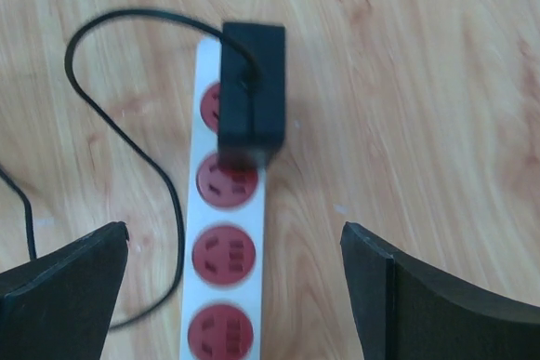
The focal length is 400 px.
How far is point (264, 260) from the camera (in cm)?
26.0
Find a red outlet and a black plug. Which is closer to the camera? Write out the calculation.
Red outlet: at (221, 326), depth ≈ 22.4 cm
Black plug: at (251, 130), depth ≈ 17.8 cm
Depths: 17.8 < 22.4
Closer to the camera: black plug
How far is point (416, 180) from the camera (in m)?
0.270
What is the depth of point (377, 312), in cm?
10.9
